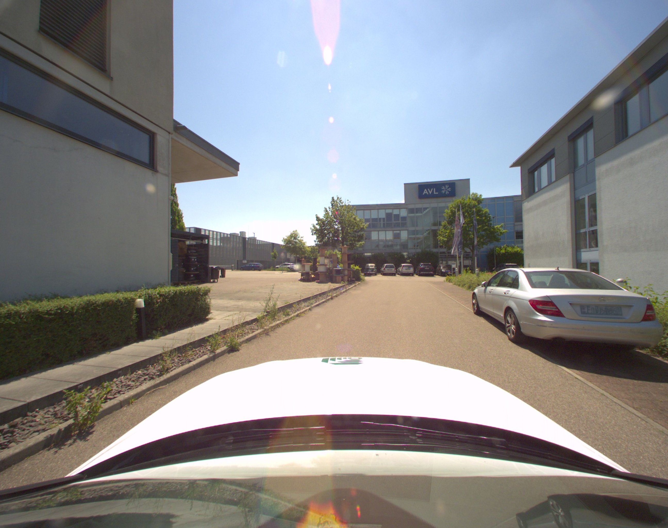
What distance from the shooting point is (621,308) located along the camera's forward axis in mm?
3658

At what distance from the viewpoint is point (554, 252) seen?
14.8 m

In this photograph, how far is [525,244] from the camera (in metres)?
18.5

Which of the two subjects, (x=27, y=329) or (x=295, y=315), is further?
(x=295, y=315)

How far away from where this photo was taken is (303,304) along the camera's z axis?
29.3 ft

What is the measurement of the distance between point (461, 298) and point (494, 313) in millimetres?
5172

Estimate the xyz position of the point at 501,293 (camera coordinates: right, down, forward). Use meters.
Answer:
(3.56, 0.67, 5.45)

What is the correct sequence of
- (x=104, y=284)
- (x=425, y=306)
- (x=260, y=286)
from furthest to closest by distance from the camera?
(x=260, y=286) > (x=425, y=306) > (x=104, y=284)

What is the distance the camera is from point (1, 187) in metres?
3.73

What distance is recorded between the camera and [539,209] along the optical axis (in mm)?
16474

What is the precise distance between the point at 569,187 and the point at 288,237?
116 ft

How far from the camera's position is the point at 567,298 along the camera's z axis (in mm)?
3987

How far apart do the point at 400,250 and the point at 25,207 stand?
40.1 metres

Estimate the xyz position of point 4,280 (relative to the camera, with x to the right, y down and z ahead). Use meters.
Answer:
(-4.98, 0.26, 3.73)

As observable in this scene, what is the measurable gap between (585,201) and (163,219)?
1773cm

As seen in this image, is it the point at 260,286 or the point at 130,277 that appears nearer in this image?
the point at 130,277

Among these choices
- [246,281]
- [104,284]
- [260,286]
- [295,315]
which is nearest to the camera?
[104,284]

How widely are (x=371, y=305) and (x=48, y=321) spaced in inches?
318

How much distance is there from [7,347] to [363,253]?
1570 inches

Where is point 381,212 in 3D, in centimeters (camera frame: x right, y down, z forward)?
(724, -824, 4192)

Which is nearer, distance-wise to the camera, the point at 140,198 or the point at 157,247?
the point at 140,198

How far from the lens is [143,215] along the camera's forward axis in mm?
5834

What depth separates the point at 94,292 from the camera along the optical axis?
485 centimetres
